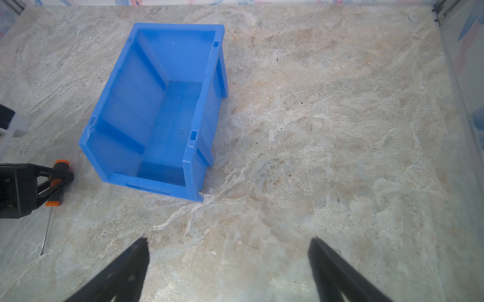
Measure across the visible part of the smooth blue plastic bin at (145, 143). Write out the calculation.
Actual size ~ 24.4 cm
Edge pixels: (138, 189), (173, 24)
Size in pixels = sqrt((173 - 138)**2 + (189 - 24)**2) = 169 px
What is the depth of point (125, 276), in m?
0.073
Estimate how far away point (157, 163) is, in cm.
31.5
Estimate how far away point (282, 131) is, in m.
0.309
